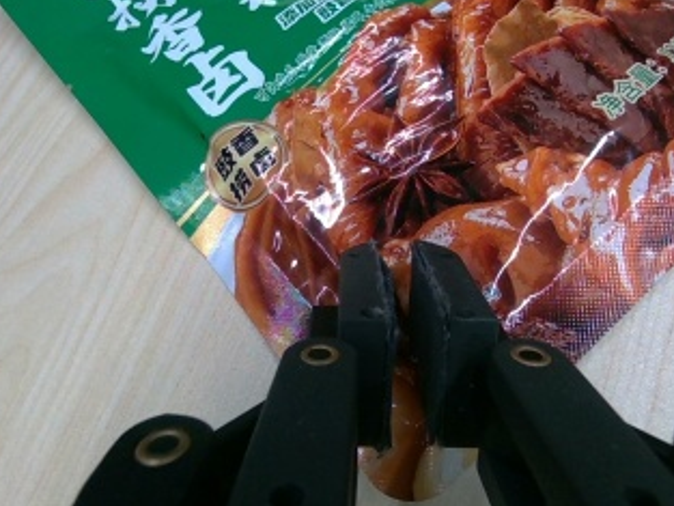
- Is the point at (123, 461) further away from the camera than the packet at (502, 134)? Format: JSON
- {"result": false}
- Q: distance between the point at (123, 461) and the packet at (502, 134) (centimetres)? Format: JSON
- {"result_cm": 10.3}
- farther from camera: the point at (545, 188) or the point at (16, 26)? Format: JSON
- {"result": "point at (16, 26)"}
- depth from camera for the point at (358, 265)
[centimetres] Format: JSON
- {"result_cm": 8.8}
